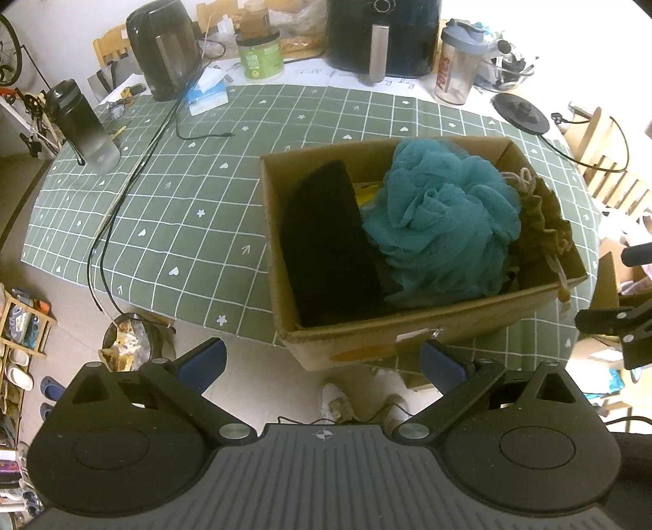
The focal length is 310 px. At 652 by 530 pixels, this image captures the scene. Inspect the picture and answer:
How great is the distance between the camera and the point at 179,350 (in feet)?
3.31

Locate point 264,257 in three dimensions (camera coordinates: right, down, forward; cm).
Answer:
(-7.4, -1.7, 37.8)

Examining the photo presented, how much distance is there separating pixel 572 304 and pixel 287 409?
2.921 ft

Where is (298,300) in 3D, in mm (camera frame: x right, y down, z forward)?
(-19, 23, 236)

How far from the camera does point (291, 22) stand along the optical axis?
24.13 inches

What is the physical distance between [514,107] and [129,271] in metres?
0.81

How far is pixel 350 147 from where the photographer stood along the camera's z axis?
0.798ft

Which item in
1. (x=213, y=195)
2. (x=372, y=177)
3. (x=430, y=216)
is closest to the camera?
(x=430, y=216)

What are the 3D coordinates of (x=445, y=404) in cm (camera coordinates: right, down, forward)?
(2.9, 3.2, 6.3)

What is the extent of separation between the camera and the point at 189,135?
49.6 cm

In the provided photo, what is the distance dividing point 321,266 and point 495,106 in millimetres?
591

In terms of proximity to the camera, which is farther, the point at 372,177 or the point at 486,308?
the point at 372,177

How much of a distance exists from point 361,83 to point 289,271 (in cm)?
51.4

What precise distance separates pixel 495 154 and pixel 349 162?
156 mm

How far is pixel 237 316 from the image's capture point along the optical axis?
1.137 ft

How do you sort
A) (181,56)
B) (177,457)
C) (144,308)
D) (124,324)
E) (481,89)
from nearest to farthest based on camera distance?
(177,457)
(144,308)
(181,56)
(481,89)
(124,324)

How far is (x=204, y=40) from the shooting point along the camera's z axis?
0.62 m

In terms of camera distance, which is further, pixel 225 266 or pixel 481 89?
pixel 481 89

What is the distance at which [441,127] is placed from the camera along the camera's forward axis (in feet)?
1.57

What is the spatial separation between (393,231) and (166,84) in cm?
66.0

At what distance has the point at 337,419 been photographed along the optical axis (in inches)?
32.91

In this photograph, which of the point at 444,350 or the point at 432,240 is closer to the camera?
the point at 444,350

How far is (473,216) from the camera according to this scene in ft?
0.57
